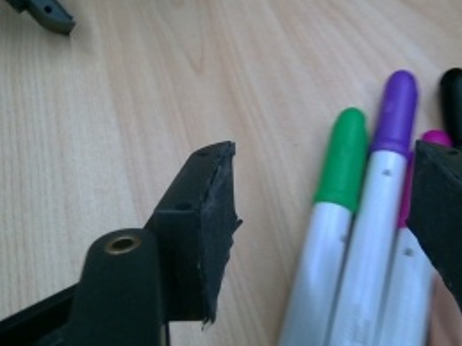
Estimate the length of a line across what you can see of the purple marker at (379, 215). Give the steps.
Actual size ~ 1.4 cm
Endpoints: (359, 211), (395, 218)
Apparent size = sqrt((395 - 359)**2 + (218 - 211)**2) = 37 px
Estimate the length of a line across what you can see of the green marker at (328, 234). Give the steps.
Actual size ~ 1.4 cm
Endpoints: (309, 230), (347, 239)
Apparent size = sqrt((347 - 309)**2 + (239 - 230)**2) = 39 px
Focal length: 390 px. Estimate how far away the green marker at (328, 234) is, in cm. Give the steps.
Distance from the camera = focal length * actual size / apparent size = 390 * 1.4 / 39 = 14.0 cm
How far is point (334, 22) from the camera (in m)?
0.21
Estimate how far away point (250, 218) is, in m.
0.15
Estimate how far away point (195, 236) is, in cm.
6.9
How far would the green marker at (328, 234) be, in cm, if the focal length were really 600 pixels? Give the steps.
Distance from the camera = focal length * actual size / apparent size = 600 * 1.4 / 39 = 21.5 cm
